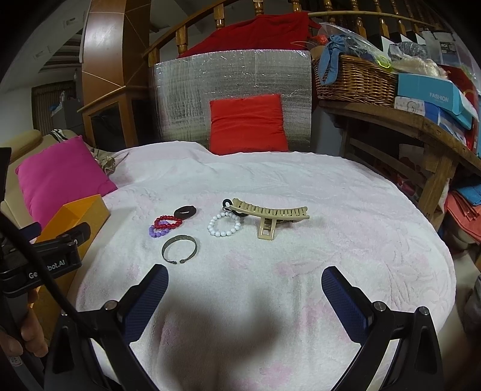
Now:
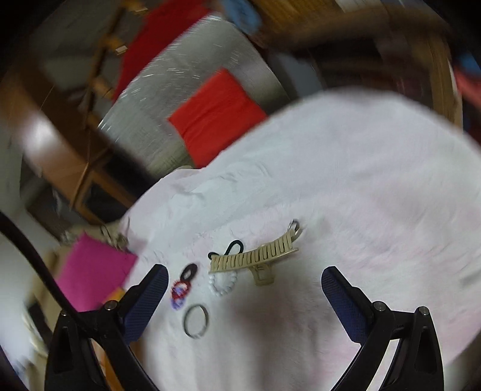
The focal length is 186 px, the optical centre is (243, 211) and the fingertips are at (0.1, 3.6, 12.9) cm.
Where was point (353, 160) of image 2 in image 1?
[350, 199]
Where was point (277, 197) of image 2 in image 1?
[290, 194]
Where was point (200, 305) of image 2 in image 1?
[190, 238]
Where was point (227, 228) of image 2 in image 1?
[241, 194]
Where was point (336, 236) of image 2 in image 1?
[328, 230]
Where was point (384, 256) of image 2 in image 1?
[359, 251]
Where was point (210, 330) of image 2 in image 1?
[195, 260]
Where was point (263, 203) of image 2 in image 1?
[278, 193]
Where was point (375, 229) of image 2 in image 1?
[355, 236]
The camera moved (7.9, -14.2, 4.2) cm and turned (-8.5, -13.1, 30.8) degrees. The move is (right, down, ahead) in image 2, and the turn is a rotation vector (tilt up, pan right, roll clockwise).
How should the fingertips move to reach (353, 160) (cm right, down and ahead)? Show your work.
Match in image 1: (350, 199)
Lens distortion: too large to triangulate
Estimated depth ≈ 27.1 cm
Right of the camera ≈ 19.0 cm
Down from the camera ≈ -8.9 cm
From the fingertips = (right, down, depth) − fingertips = (19.0, -8.9, 27.1) − (0.1, 3.6, 12.9) = (18.9, -12.5, 14.2) cm
Between the fingers? no
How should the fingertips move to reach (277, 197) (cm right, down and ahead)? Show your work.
Match in image 1: (290, 194)
Lens distortion: small
With the camera's turn undone = (290, 194) rotated by (8.5, 13.1, -30.8) degrees = (314, 128)
Parallax in y = 128 − 197 = -69 px
Pixels from centre = 128 − 211 = -83 px
Depth = (focal length × move down − pixels from centre × move ahead) / parallax = (186 × (-14.2) − (-83) × 4.2) / (-69) = (-2641.2 − (-348.6)) / (-69) = -2292.6 / (-69) = 33.2 cm
Right of the camera ≈ 6.3 cm
Down from the camera ≈ -2.5 cm
From the fingertips = (right, down, depth) − fingertips = (6.3, -2.5, 33.2) − (0.1, 3.6, 12.9) = (6.2, -6.1, 20.3) cm
Between the fingers? no
